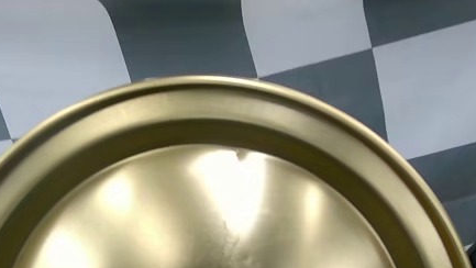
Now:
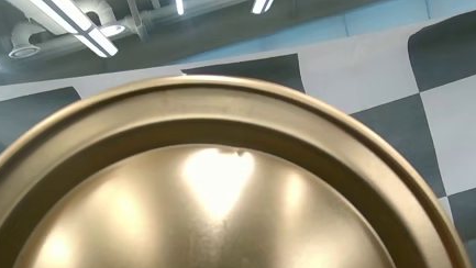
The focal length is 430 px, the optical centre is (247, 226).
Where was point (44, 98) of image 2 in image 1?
out of view
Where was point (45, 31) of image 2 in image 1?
out of view
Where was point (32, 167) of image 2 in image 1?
moved
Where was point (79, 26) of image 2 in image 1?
out of view
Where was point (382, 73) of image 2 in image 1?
[333, 22]
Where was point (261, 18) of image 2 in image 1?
out of view
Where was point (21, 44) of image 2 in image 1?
out of view
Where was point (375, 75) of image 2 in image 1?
[326, 24]
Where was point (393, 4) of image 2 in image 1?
out of view
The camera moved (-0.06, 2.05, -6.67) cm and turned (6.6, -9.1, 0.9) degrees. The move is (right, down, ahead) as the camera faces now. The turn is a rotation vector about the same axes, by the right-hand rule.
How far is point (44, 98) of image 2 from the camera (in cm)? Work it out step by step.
Match in image 1: out of view, so can't triangulate
Estimated depth ≈ 63.6 cm
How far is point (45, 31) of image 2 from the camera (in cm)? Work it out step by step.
Match in image 1: out of view, so can't triangulate
Estimated depth ≈ 478.2 cm
